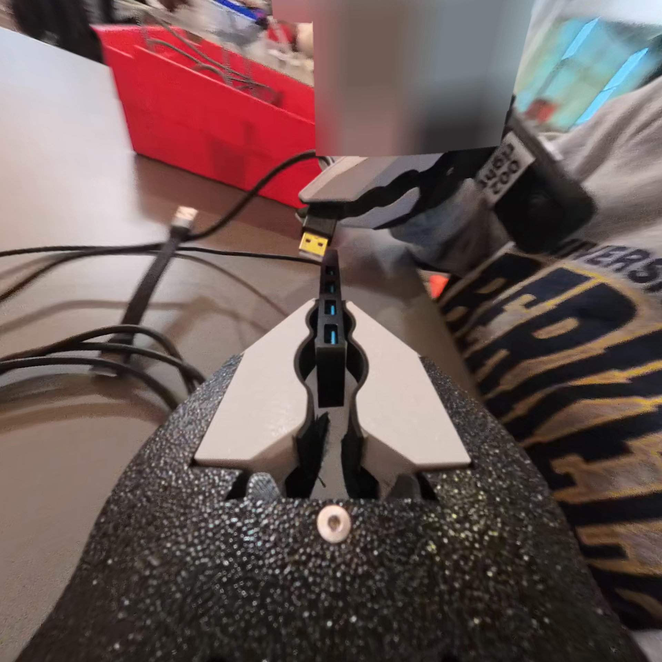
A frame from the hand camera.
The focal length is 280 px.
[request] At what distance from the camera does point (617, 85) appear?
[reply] 399.4 cm
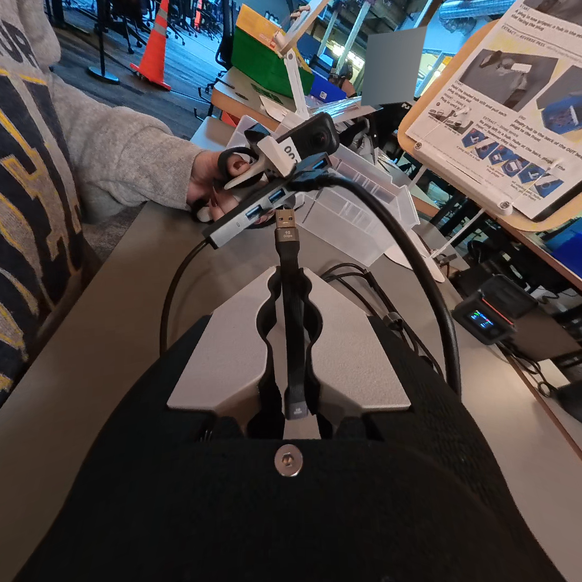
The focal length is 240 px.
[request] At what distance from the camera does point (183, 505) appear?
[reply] 4.4 cm
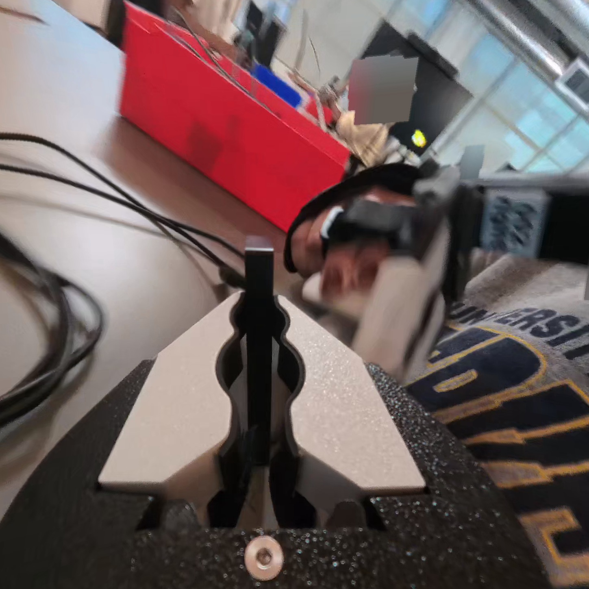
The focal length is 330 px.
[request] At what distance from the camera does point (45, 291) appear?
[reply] 16.5 cm
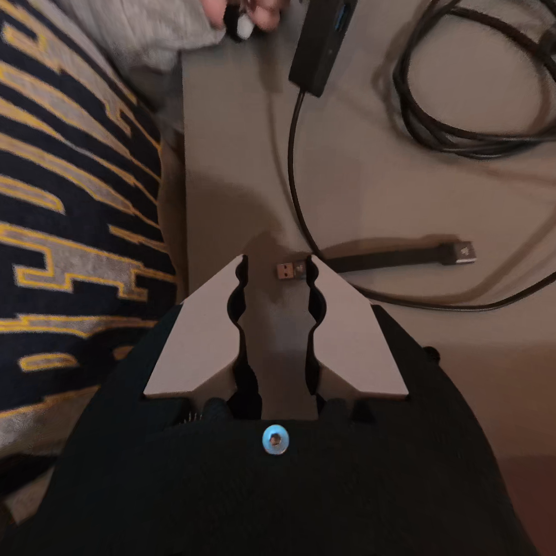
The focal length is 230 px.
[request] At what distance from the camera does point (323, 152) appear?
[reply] 19.9 cm
